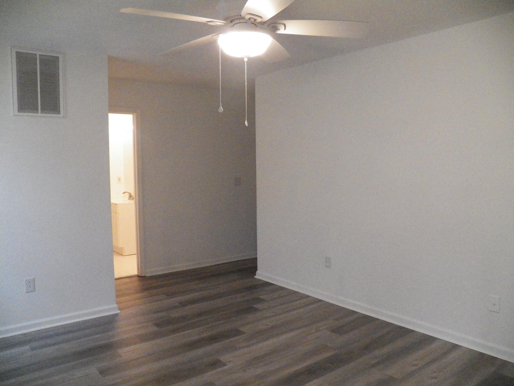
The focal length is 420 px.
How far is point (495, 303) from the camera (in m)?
2.977
